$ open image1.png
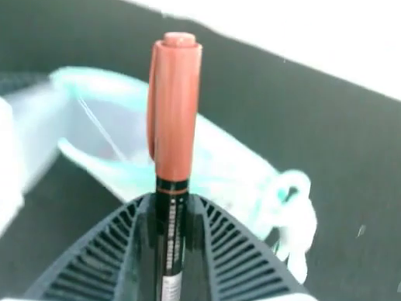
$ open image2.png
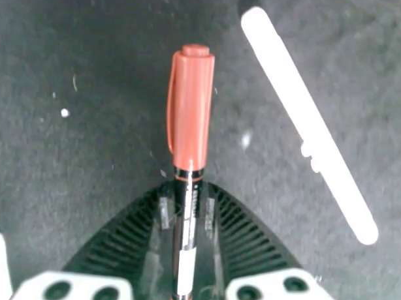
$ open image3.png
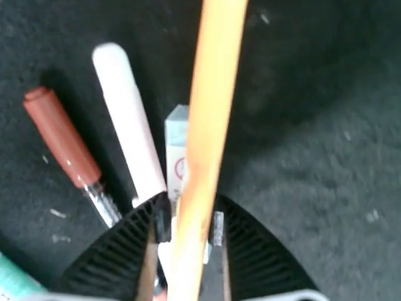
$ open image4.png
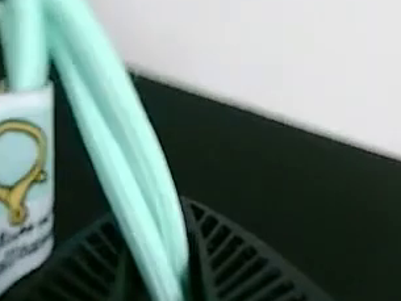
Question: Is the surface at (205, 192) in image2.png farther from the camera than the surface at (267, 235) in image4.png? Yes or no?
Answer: no

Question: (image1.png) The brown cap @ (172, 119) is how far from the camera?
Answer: roughly 0.115m

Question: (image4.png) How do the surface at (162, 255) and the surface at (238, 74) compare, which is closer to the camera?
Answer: the surface at (162, 255)

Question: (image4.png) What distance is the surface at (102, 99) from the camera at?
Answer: roughly 0.110m

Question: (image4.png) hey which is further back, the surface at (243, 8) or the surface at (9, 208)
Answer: the surface at (243, 8)

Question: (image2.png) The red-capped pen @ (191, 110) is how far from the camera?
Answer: roughly 0.113m

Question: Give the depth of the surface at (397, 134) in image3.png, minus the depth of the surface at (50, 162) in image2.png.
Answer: -0.039m

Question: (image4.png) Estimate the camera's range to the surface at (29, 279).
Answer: roughly 0.107m

